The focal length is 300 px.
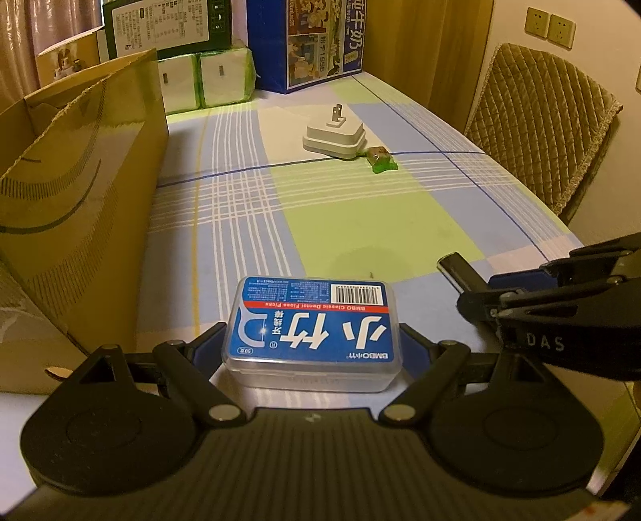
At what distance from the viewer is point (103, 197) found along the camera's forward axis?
5.52 inches

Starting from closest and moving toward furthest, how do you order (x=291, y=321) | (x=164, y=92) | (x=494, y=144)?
(x=291, y=321) < (x=164, y=92) < (x=494, y=144)

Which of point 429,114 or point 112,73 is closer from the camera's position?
point 112,73

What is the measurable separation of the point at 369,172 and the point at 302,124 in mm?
139

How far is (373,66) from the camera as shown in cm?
66.8

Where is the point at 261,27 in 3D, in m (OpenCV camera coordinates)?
(-0.088, -0.387, 0.397)

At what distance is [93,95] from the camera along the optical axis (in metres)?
0.117

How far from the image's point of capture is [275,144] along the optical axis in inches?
13.26

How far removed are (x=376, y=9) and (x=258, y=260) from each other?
72.5cm

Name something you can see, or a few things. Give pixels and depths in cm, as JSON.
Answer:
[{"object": "tabletop", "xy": [361, 225], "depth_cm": 24.3}, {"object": "blue floss box", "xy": [313, 329], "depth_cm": 13.3}, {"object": "small green candy", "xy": [381, 159], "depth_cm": 30.4}, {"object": "white plug", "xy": [335, 138], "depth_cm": 30.7}, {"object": "big cardboard box", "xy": [88, 192], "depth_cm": 12.0}]

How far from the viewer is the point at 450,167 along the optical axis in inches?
12.77

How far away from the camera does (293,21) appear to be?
15.17 inches

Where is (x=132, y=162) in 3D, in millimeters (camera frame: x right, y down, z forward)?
(-141, -71, 194)

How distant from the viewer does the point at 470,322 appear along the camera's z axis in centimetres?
17.6

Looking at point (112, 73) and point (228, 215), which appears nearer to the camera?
point (112, 73)

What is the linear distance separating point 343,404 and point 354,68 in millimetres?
683

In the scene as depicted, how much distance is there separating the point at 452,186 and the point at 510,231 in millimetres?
82

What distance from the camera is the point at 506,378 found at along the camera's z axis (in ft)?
0.213
